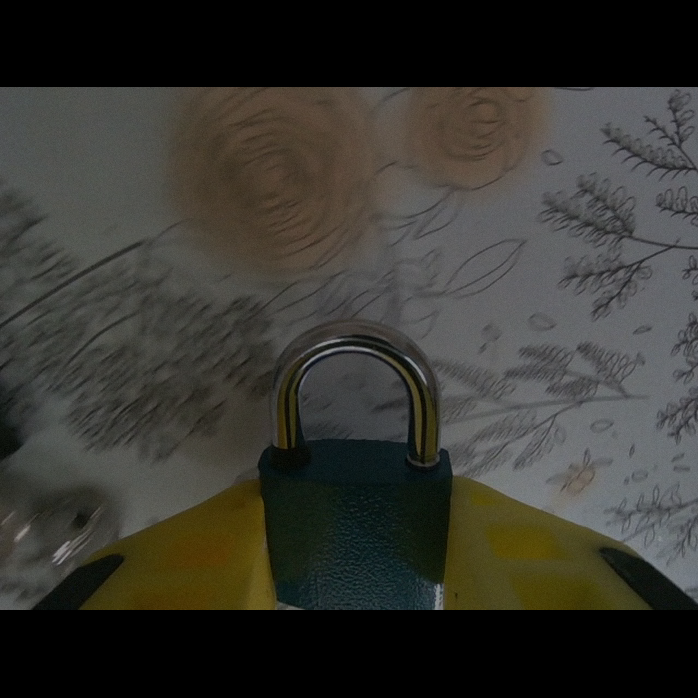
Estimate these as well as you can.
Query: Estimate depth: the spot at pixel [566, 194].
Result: about 9.5 cm
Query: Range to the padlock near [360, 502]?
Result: about 7.6 cm
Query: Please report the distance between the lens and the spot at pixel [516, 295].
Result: about 10.0 cm
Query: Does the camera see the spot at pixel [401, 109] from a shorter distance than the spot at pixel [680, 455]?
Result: yes
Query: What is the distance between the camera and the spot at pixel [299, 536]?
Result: about 7.8 cm
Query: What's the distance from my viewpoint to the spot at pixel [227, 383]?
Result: about 9.4 cm
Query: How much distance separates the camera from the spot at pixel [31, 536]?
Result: about 9.5 cm
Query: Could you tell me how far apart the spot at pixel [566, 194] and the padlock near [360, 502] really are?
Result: about 8.0 cm
